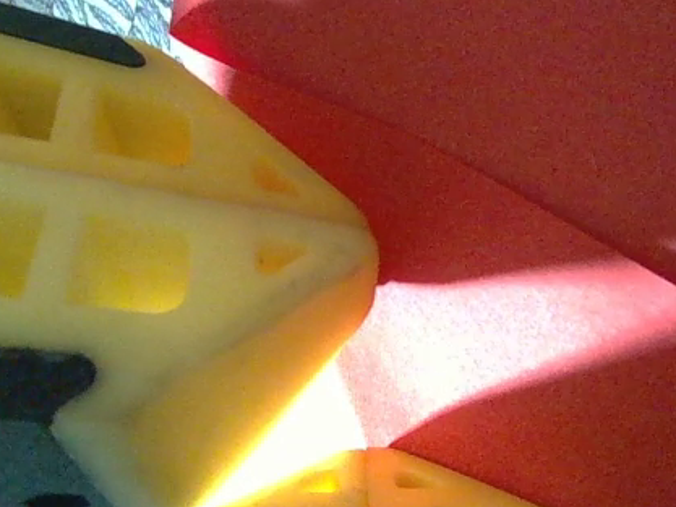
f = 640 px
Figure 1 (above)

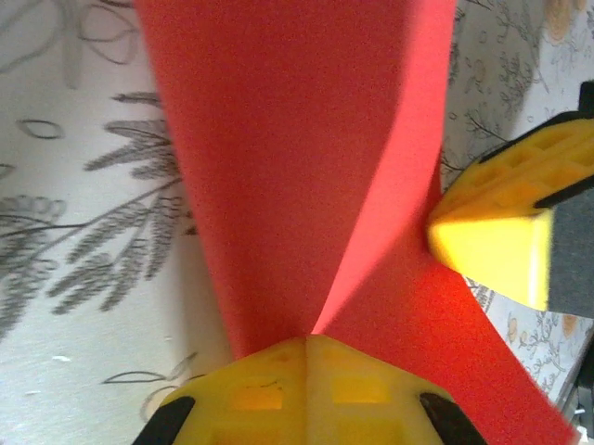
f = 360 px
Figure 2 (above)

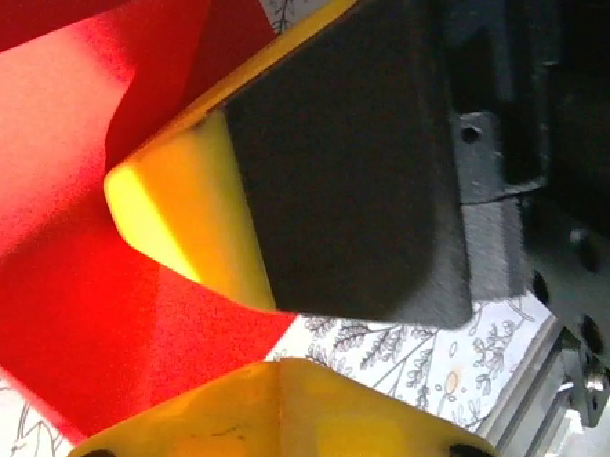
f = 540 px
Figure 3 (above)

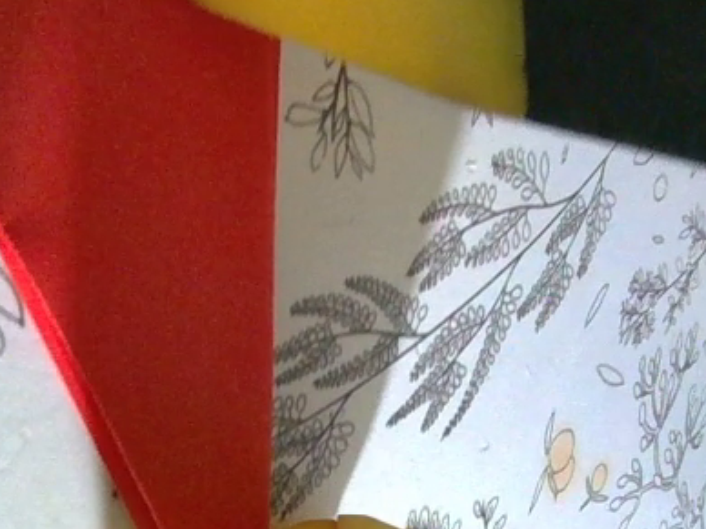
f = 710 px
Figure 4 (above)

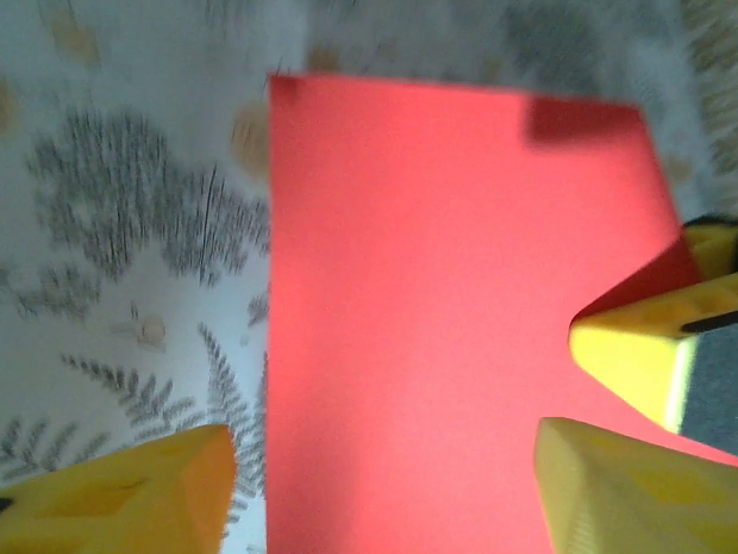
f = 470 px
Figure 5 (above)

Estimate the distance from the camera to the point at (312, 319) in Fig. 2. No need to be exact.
approx. 10 cm
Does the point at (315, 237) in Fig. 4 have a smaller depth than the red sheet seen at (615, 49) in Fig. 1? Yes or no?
no
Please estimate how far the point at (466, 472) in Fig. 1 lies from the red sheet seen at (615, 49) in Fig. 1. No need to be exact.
approx. 5 cm
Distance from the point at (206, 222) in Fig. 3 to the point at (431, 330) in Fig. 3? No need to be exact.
approx. 14 cm
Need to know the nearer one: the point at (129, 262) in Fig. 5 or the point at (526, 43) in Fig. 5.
the point at (129, 262) in Fig. 5
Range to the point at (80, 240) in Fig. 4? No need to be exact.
approx. 7 cm
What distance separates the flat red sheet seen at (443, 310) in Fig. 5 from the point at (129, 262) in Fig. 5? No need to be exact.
approx. 11 cm
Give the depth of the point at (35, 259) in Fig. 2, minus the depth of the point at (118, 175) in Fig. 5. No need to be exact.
-10 cm
